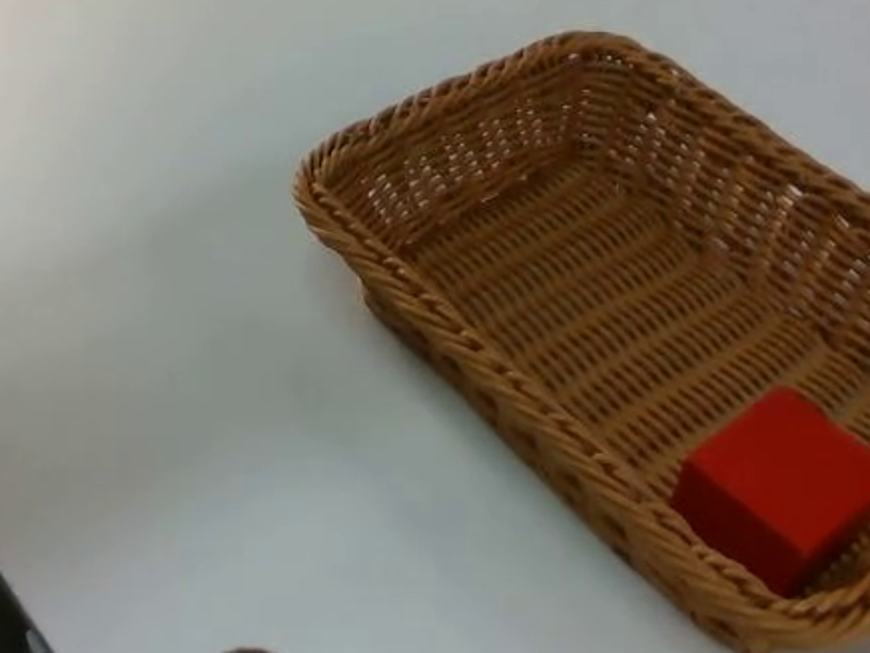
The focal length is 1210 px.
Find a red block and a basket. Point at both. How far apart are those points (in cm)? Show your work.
Red block: at (781, 486), depth ≈ 39.5 cm
Basket: at (599, 246), depth ≈ 54.9 cm
Gap in the image plane ≈ 10.1 cm
Depth gap = 54.9 − 39.5 = 15.4 cm
Distance = √(gap in the image plane² + depth gap²) = √(10.1² + 15.4²) = 18.4 cm
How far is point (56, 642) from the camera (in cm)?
43.9
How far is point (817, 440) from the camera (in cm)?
40.6
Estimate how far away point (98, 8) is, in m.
0.724
